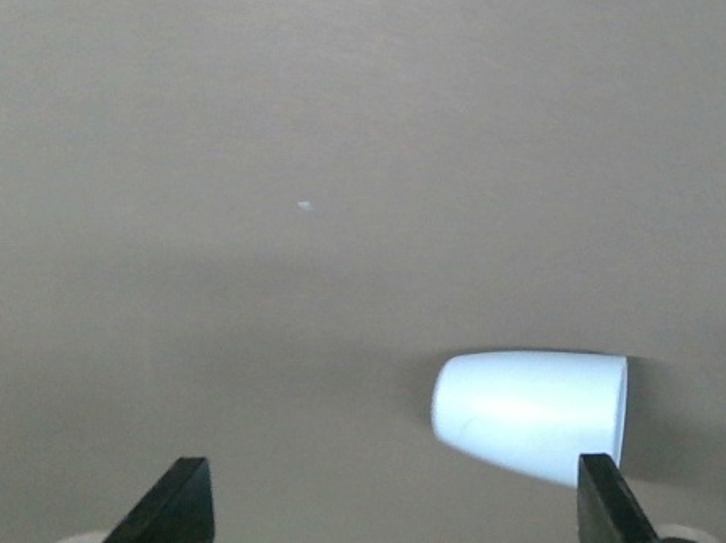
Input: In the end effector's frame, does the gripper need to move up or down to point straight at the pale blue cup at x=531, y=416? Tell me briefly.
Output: You'd move down.
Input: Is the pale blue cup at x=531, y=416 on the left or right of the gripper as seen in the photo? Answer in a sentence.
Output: Compared with the jaws, the pale blue cup at x=531, y=416 is off to the right.
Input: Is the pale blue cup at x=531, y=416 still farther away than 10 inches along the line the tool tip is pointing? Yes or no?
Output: No
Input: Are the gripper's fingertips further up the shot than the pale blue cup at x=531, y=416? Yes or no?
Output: No.
